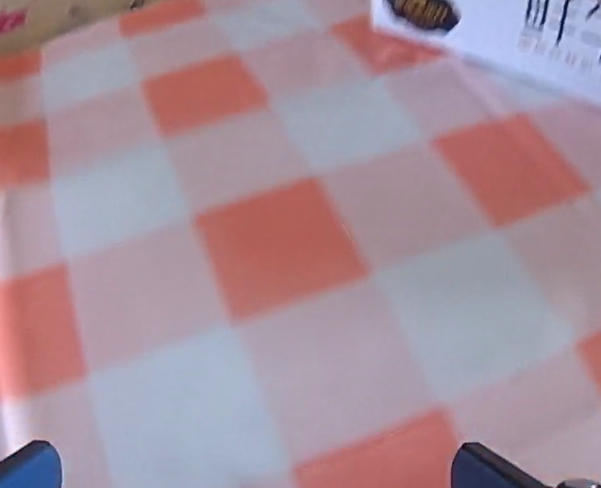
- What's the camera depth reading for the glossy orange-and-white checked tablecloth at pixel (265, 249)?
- 234 mm
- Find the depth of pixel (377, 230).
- 237 mm
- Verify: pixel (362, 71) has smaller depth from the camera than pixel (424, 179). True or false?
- false
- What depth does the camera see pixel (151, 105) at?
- 298 mm
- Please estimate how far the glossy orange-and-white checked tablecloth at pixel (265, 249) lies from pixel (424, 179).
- 75 mm
